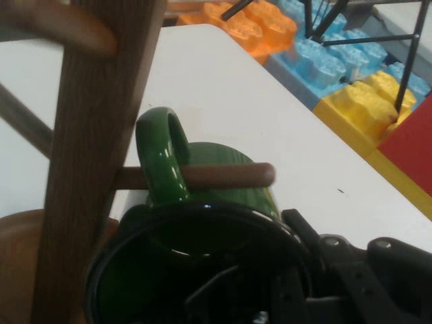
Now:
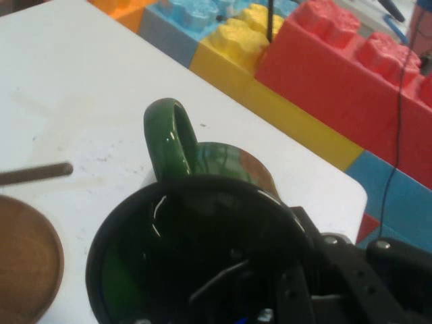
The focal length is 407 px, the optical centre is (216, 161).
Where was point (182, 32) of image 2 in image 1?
[304, 86]
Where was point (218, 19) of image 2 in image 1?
[341, 81]
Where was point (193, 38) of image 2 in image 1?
[315, 94]
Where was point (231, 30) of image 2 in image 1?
[358, 92]
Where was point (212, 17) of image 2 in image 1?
[338, 76]
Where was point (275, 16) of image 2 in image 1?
[406, 90]
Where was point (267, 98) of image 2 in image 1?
[389, 174]
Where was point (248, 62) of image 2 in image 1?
[373, 130]
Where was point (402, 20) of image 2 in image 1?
out of view
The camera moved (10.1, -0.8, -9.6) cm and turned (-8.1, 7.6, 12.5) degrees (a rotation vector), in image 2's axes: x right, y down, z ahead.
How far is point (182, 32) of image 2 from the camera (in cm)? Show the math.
Same point in image 1: (304, 86)
Lens distortion: small
With the camera's turn undone = (304, 86) rotated by (8.1, -7.6, -12.5) degrees = (226, 15)
Shift in x = 226 - 182 = 44 px
Pixels from centre = 226 - 216 = 10 px
Depth = (focal length * move right - pixels from centre * move ahead) / shift = (407 * 10.1 - 10 * (-9.6)) / 44 = (4110.7 - (-96)) / 44 = 4206.7 / 44 = 95.6 cm
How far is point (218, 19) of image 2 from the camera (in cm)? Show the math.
Same point in image 1: (341, 81)
Lens distortion: small
With the camera's turn undone = (341, 81) rotated by (8.1, -7.6, -12.5) degrees = (262, 3)
Shift in x = 262 - 218 = 44 px
Pixels from centre = 262 - 216 = 46 px
Depth = (focal length * move right - pixels from centre * move ahead) / shift = (407 * 10.1 - 46 * (-9.6)) / 44 = (4110.7 - (-441.6)) / 44 = 4552.3 / 44 = 103.5 cm
